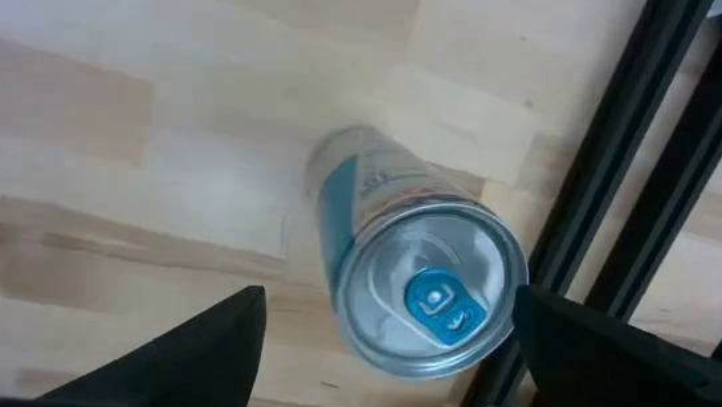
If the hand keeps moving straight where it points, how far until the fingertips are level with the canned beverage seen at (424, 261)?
For the fingertips to be even with the canned beverage seen at (424, 261), the arm must advance 0.6 cm.
